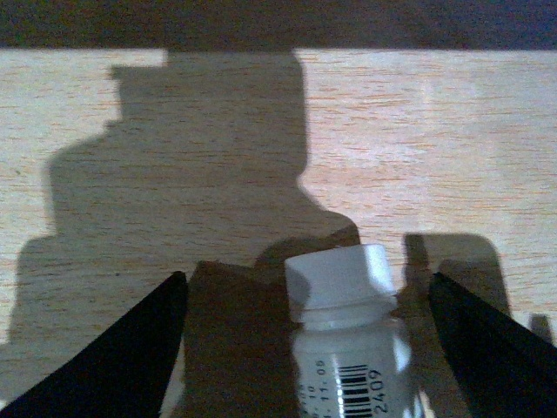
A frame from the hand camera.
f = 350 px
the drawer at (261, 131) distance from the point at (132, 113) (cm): 4.3
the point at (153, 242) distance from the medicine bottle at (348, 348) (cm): 6.6
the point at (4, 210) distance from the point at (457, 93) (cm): 15.5
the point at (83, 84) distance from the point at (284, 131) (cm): 7.0
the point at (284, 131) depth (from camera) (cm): 11.6
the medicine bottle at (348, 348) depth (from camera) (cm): 8.1
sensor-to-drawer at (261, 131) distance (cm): 11.5
